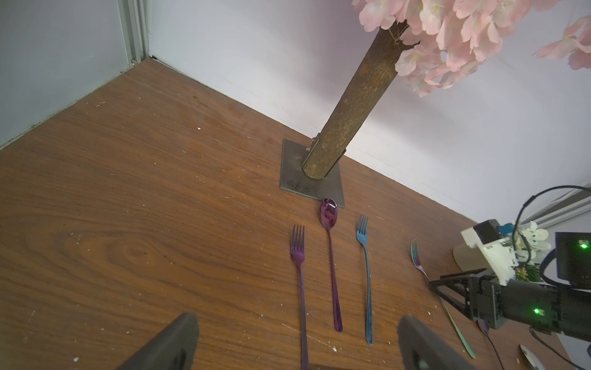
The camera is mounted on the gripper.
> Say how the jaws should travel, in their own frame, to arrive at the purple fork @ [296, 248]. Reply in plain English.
The hand-frame displacement from the fingertips to the purple fork @ [296, 248] is 0.001 meters to the right, 0.138 meters down and 0.217 meters forward.
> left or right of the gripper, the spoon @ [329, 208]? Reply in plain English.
The spoon @ [329, 208] is positioned to the gripper's right.
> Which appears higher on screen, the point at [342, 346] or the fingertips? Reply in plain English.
In the image, the fingertips appear higher than the point at [342, 346].
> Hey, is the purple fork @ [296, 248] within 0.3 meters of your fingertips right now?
yes
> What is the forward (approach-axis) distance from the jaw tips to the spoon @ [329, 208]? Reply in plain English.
Counting only the direction the gripper points, the spoon @ [329, 208] is ahead of the jaw tips by 0.297 meters.
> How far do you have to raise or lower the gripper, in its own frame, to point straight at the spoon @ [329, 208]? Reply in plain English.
In the tool frame, the vertical correction needed to align with the spoon @ [329, 208] is 0.111 meters down.
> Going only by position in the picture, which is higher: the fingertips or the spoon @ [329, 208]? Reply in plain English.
The spoon @ [329, 208] is higher in the picture.
